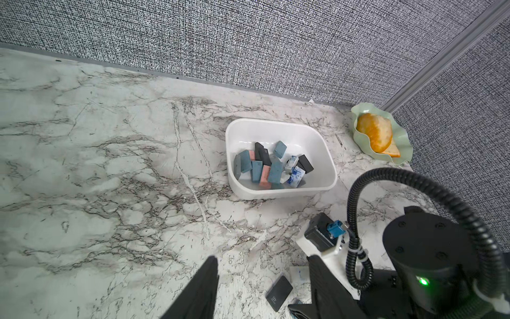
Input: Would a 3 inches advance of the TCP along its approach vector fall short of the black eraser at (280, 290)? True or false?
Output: true
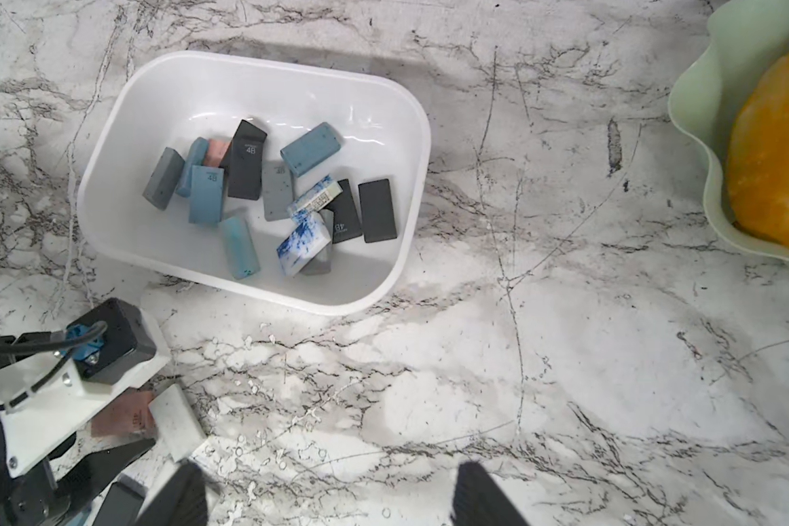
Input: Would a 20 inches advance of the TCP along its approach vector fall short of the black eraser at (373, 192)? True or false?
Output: false
